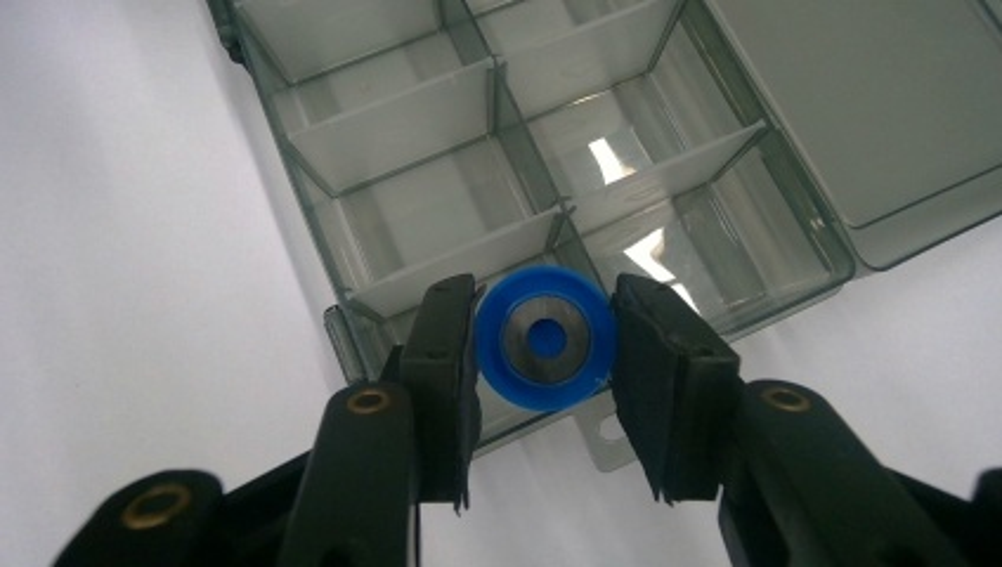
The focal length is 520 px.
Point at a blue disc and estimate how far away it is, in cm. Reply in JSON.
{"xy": [537, 282], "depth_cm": 8.8}
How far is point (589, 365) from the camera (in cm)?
8.8
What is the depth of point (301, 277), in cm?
17.8
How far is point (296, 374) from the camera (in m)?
0.172
